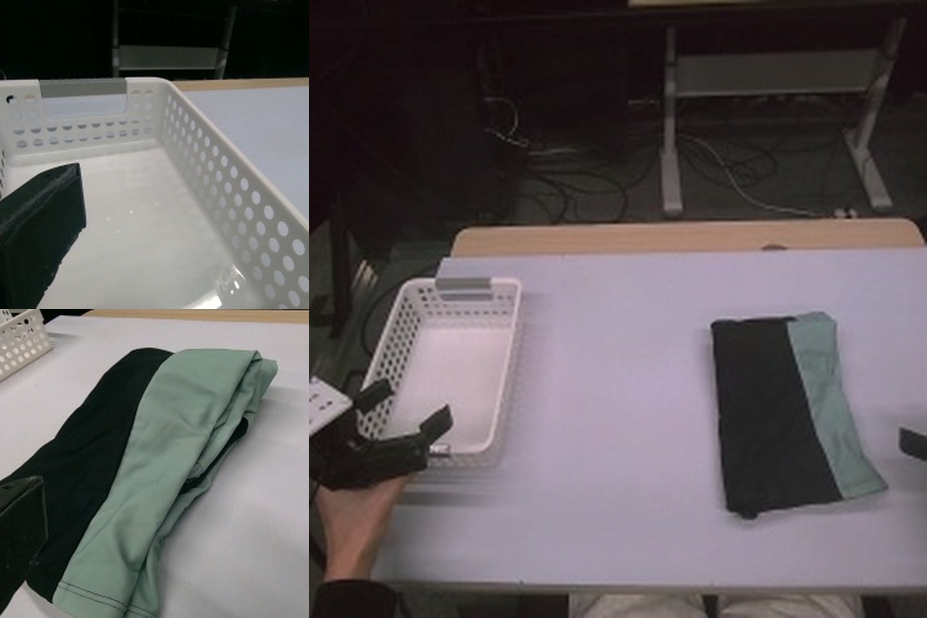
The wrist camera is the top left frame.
Checking: how far is pixel x=294, y=265 from the basket at x=180, y=194?
Answer: about 0.134 metres
Depth-wise, which is further back, the basket at x=180, y=194 or pixel x=174, y=77?
Answer: pixel x=174, y=77
How far is pixel x=196, y=84 from where the picture was taken?
Answer: about 0.569 metres
0.027 metres: is pixel x=25, y=249 farther than that from the camera?
Answer: yep
How far is pixel x=289, y=233 from pixel x=180, y=73?
Answer: about 2.298 metres
From this vantage point, how far off is pixel x=228, y=233?
Answer: about 0.215 metres
